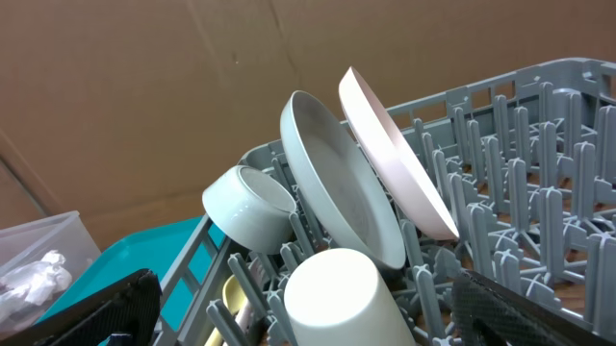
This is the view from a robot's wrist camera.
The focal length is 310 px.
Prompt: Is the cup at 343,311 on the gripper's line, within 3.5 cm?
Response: No

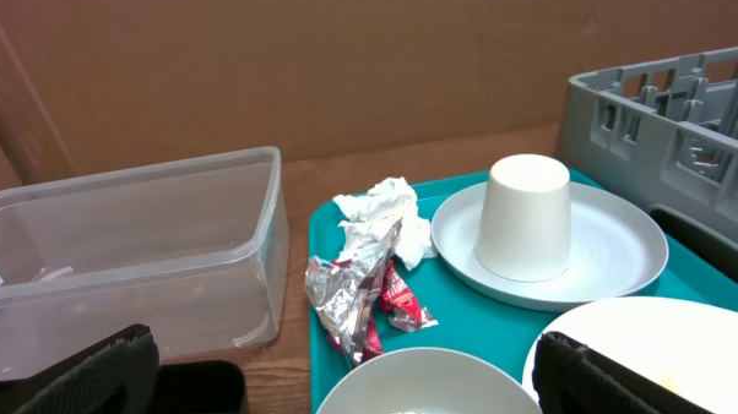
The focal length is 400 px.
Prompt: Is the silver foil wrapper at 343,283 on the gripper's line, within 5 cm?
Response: No

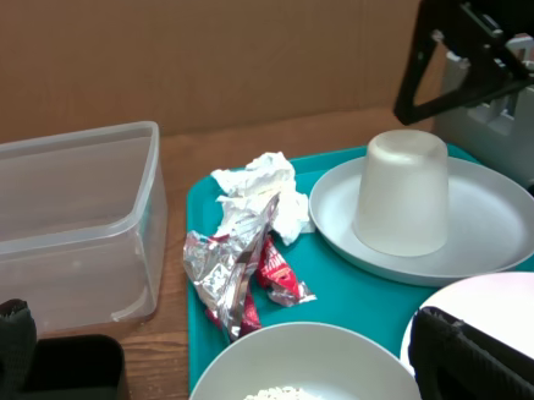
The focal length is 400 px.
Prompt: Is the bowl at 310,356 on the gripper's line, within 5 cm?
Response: No

